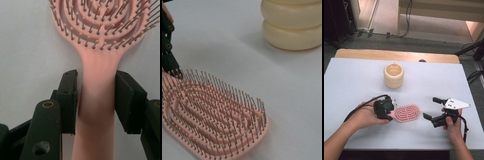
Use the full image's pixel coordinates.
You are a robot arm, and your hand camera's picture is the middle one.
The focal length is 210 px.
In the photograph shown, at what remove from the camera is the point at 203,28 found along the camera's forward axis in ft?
1.280

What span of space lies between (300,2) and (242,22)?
0.159 meters

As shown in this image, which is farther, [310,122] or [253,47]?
[253,47]

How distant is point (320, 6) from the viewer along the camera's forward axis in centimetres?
25.7

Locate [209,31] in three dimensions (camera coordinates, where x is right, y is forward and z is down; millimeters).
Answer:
(-58, 377, -87)

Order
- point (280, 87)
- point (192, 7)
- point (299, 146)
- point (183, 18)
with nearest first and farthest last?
1. point (299, 146)
2. point (280, 87)
3. point (183, 18)
4. point (192, 7)

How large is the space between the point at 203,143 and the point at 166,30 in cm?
14.1

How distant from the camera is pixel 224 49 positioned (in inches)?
12.59

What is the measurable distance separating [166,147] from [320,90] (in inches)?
6.65

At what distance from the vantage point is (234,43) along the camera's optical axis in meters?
0.333

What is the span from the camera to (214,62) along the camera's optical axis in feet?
0.969

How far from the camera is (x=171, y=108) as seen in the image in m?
0.209

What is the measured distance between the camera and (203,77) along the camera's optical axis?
0.266m

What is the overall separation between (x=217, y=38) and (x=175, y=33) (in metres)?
0.090

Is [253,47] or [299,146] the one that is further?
[253,47]

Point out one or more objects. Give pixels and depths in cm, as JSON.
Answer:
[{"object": "brush", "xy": [211, 117], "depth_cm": 19.7}]

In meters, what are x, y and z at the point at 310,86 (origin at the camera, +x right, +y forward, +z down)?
(0.077, 0.233, 0.008)

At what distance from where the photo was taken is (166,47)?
242 millimetres
